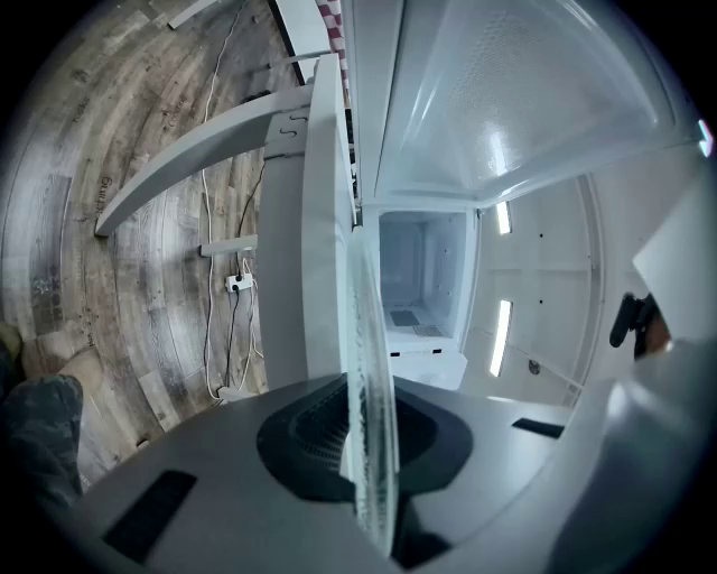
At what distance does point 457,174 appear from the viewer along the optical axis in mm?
173

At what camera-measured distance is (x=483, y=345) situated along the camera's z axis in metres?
3.157

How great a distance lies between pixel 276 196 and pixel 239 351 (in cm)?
105.0

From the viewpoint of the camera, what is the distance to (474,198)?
226 mm

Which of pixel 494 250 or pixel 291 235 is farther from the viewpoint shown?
pixel 494 250

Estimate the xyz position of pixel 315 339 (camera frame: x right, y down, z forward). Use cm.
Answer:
(-2.7, 3.0, 9.8)

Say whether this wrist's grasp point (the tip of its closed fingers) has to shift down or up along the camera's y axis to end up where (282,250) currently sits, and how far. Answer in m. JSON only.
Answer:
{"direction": "up", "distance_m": 0.083}

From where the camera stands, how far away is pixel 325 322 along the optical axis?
9.7cm

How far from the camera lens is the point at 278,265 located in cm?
11.9

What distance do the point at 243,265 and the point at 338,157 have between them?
1072 mm

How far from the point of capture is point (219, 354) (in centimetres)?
68.2

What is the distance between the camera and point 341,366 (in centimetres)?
10.0

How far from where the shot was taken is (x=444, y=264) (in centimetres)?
43.9

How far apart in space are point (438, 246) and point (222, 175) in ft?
3.652

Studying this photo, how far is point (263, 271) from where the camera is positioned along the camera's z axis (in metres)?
0.120

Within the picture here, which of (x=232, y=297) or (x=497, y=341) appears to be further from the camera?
(x=497, y=341)

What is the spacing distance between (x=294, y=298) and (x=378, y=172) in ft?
0.525

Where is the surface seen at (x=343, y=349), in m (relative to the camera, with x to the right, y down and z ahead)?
(-0.010, 0.037, 0.101)

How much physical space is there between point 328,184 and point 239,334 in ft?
3.532

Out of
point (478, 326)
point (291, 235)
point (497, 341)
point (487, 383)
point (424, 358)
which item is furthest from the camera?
point (478, 326)

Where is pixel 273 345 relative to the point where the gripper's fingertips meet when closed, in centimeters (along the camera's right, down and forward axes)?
(-7.6, -0.9, 1.1)

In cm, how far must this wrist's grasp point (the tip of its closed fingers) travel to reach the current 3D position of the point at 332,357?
3.0

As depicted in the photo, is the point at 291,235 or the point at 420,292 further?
the point at 420,292

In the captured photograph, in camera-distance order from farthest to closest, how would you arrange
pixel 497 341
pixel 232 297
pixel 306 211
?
pixel 497 341 → pixel 232 297 → pixel 306 211

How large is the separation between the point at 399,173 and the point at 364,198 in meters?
0.080

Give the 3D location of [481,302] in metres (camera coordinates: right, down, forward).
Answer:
(2.927, 0.311, 3.581)

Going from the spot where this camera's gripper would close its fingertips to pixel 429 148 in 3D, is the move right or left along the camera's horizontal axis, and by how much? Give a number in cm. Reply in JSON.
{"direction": "right", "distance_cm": 5.8}
